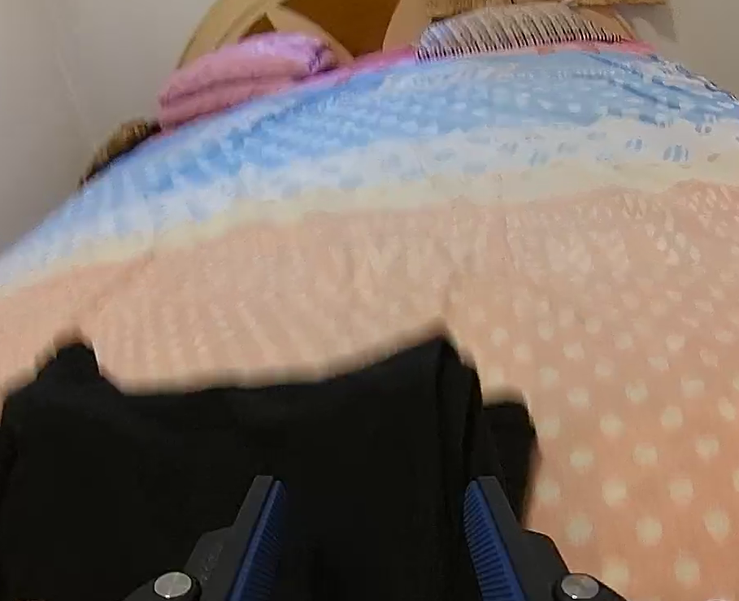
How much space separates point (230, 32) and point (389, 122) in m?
1.404

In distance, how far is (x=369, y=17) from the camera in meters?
1.629

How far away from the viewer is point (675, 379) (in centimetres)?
17.5

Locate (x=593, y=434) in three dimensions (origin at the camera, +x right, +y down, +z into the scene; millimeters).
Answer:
(86, 49, 172)

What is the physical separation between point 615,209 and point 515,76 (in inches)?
26.34

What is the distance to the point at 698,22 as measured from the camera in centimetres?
134.4

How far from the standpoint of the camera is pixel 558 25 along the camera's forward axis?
49.75 inches

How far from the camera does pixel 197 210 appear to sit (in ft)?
2.077

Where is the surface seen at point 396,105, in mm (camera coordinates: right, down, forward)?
(47, -348, 843)

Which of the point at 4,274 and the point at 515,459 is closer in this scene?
the point at 515,459

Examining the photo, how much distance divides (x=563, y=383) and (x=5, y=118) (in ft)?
7.660

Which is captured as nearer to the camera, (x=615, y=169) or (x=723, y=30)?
(x=615, y=169)

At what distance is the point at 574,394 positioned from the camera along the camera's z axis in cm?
19.1

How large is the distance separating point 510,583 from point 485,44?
150.9 centimetres

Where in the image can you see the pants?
[350, 450]

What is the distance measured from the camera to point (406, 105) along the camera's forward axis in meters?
0.824

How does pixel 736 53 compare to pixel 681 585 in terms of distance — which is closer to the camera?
pixel 681 585

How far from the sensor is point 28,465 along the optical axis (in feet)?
0.639
